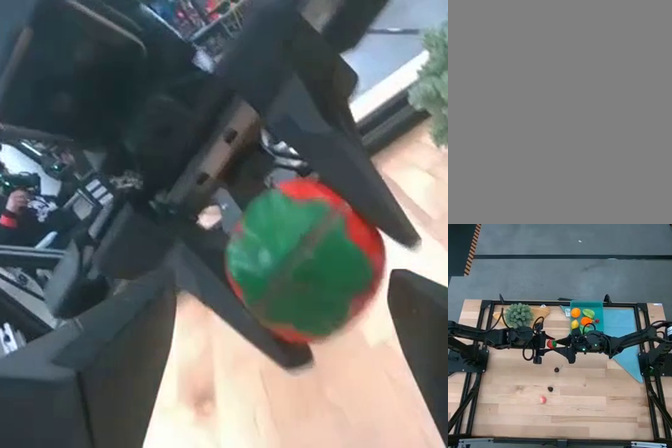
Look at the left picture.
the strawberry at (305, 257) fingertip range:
13 millimeters
